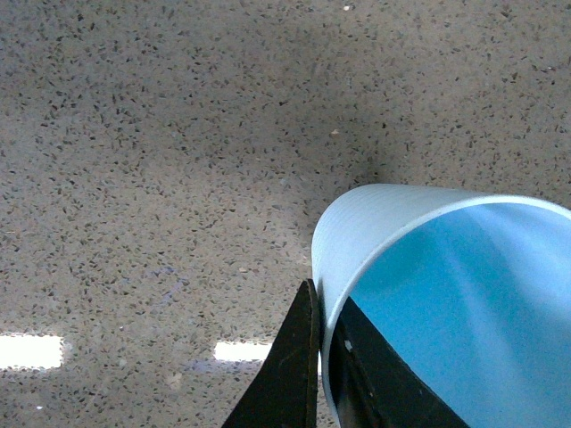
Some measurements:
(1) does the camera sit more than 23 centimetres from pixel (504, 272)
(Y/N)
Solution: N
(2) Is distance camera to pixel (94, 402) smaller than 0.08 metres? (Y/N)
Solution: N
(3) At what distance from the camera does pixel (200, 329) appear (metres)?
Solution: 0.185 metres
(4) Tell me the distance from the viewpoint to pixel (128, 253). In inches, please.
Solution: 6.9 inches
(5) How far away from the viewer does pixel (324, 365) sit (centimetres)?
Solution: 8.3 centimetres
